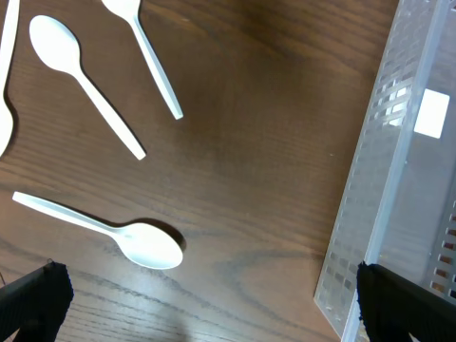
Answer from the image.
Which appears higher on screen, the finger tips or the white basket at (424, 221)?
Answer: the white basket at (424, 221)
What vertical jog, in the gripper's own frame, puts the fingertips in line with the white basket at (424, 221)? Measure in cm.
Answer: 10.7 down
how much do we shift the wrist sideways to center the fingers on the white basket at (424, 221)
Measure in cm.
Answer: 21.3 right
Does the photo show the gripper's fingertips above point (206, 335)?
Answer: yes
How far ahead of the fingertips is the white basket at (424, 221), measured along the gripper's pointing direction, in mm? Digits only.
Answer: 181
